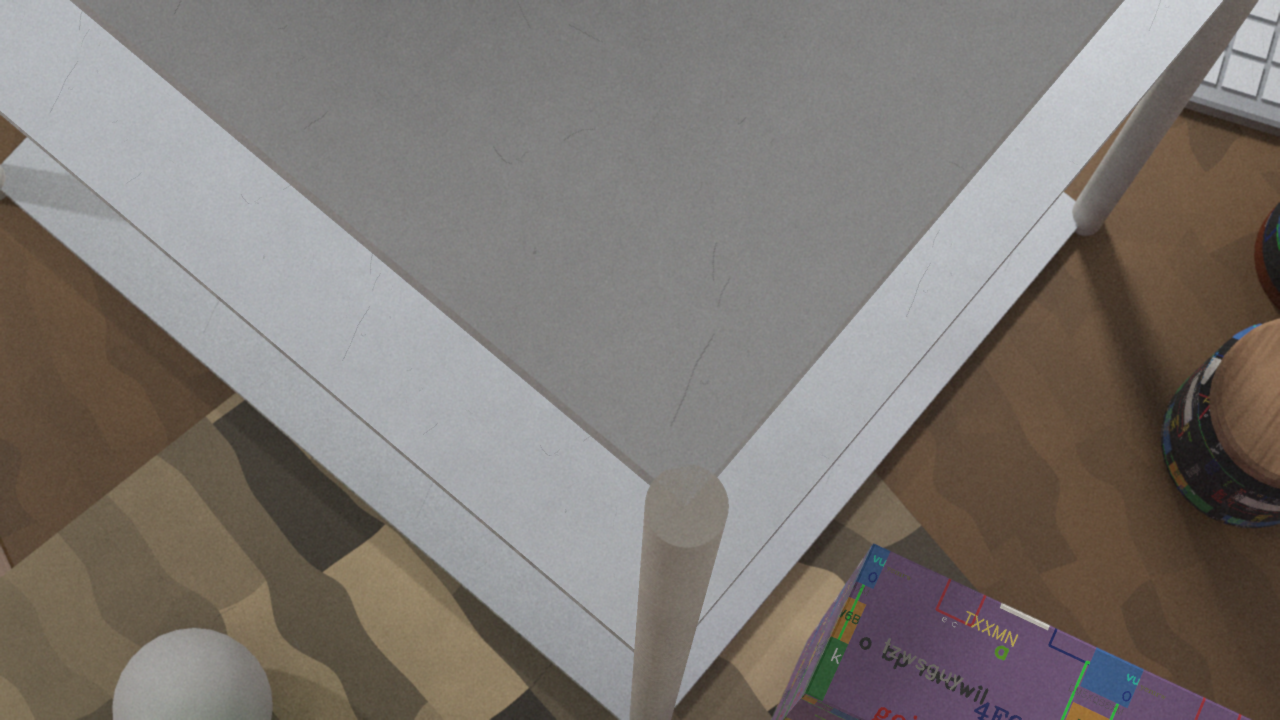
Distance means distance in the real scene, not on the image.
Operator: Any idea how far the spot at pixel 609,640 is from the spot at pixel 546,93? Use a full sentence.
Robot: The segment joining the spot at pixel 609,640 and the spot at pixel 546,93 has a length of 60.9 cm.
Operator: Estimate the camera's range to the spot at pixel 609,640. Use a full sentence.
Robot: Measured from the camera, the spot at pixel 609,640 is 106.0 cm away.
Operator: Depth-wise, which is further back, the spot at pixel 141,280 or the spot at pixel 546,93? Use a full sentence.
Robot: Comparing the spot at pixel 141,280 with the spot at pixel 546,93, the object at greater depth is the spot at pixel 141,280.
Operator: Please tell me whether the spot at pixel 443,271 or the spot at pixel 327,414 is farther from the camera. Use a full sentence.
Robot: Of the spot at pixel 443,271 and the spot at pixel 327,414, the one with the larger depth is the spot at pixel 327,414.
Operator: Estimate how far the spot at pixel 327,414 lies from the spot at pixel 471,686 in the physical scene. Reply in plain English.
Robot: Straight-line distance, the spot at pixel 471,686 to the spot at pixel 327,414: 13.7 cm.
Operator: Check whether the distance from the camera to the spot at pixel 471,686 exceeds 50 cm. Yes or no?
Robot: Yes
Operator: Estimate depth: the spot at pixel 497,25. Use a full sentence.
Robot: From the viewpoint of this photo, the spot at pixel 497,25 is 48.0 cm away.
